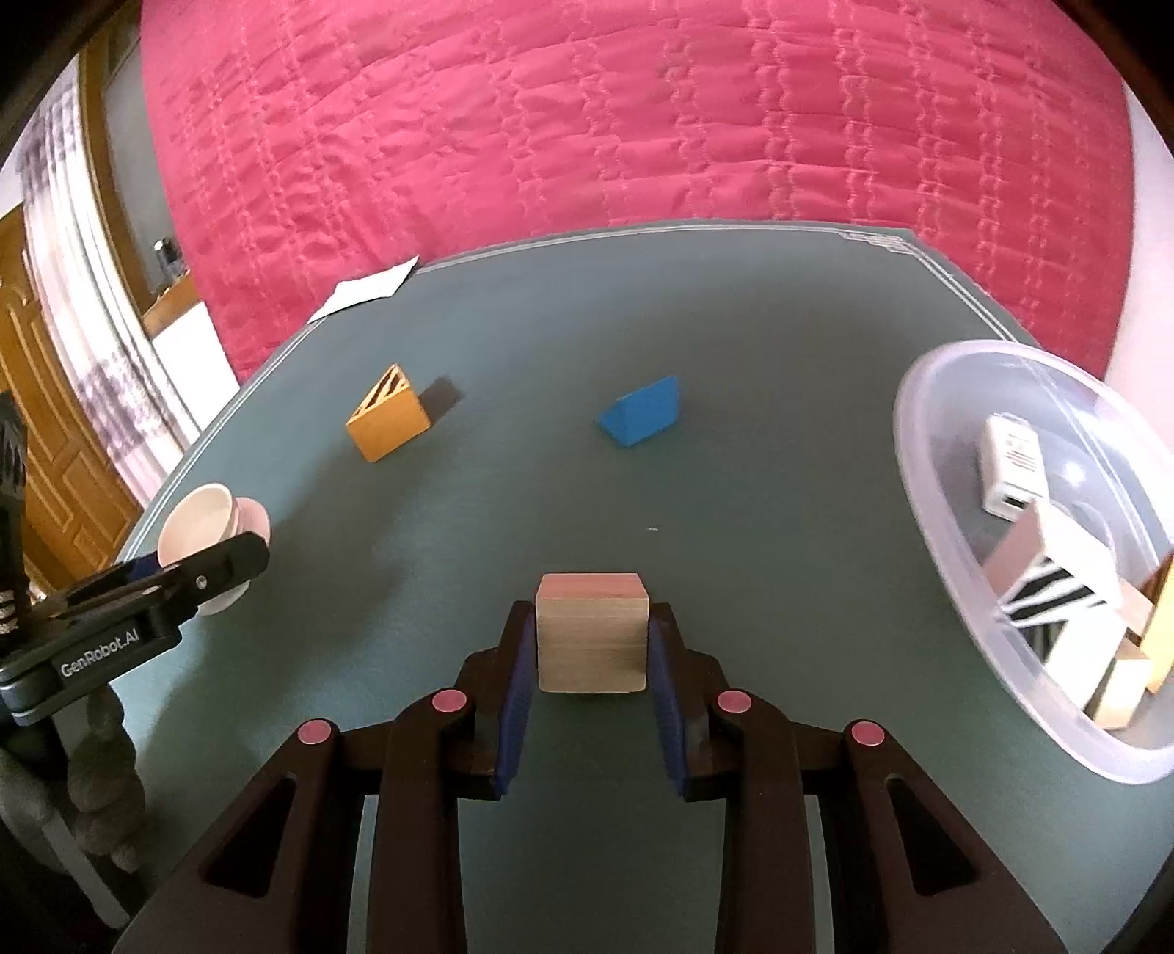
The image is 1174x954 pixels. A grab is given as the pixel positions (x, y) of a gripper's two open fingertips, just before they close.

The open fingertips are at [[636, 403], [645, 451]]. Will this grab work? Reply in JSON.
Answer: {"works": true}

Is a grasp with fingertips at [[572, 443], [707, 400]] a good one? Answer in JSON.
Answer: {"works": true}

